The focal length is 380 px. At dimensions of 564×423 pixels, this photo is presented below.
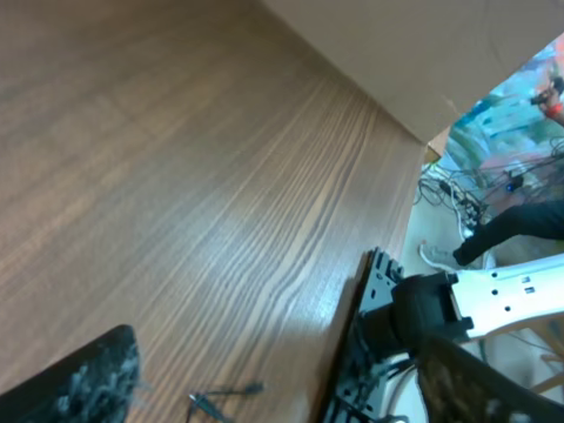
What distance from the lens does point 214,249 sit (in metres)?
0.474

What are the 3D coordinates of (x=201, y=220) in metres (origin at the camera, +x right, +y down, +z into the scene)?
(-0.102, 0.011, 0.486)

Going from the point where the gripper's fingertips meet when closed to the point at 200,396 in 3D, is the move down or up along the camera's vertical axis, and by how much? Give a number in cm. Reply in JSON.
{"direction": "down", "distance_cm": 15.5}

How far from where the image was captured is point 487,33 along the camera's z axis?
0.691 metres

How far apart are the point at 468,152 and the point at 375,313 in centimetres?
225.2

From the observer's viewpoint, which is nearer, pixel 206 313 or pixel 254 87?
pixel 206 313

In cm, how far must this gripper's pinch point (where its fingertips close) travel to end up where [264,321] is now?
38.2

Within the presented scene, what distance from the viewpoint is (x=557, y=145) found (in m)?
2.132

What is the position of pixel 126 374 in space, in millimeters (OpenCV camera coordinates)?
(-37, 38, 89)

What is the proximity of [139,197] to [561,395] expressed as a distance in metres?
2.367

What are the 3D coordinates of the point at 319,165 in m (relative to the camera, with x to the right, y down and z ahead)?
(0.063, -0.079, 0.653)

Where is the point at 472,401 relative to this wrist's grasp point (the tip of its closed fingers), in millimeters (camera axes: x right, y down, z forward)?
(36, 1, -25)

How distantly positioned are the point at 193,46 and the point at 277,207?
1.031ft

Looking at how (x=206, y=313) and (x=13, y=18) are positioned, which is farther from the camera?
(x=13, y=18)

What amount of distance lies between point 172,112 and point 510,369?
210.8cm

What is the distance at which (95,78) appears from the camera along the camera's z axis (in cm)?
50.8

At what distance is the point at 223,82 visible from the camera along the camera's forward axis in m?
0.631

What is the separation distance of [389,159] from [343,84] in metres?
0.196

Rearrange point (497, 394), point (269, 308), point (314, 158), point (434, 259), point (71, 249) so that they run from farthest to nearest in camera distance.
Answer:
1. point (434, 259)
2. point (314, 158)
3. point (269, 308)
4. point (71, 249)
5. point (497, 394)

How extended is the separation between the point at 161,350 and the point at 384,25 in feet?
2.321

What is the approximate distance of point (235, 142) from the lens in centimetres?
58.0

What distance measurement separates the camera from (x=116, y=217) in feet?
1.416

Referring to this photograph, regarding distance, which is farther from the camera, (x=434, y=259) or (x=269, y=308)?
(x=434, y=259)

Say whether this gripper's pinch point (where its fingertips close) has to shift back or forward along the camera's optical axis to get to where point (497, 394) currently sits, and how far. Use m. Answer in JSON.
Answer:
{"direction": "back", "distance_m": 0.031}

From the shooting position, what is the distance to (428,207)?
227.9 centimetres

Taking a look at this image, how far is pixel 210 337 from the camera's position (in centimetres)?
42.0

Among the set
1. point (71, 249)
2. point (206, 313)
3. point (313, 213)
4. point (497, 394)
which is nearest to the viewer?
point (497, 394)
